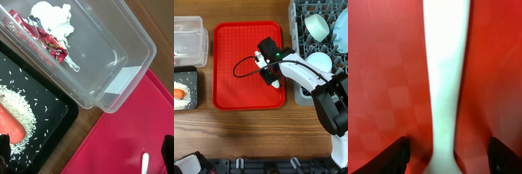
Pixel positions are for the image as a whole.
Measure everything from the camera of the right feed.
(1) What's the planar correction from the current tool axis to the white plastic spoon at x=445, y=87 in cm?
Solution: 0.1 cm to the left; 3.5 cm up
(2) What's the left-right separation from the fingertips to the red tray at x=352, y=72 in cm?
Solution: 5.4 cm to the left
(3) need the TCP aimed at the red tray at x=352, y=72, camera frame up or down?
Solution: up
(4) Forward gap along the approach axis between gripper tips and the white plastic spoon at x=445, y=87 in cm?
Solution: 0.6 cm
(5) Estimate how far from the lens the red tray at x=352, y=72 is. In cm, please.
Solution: 8.9 cm
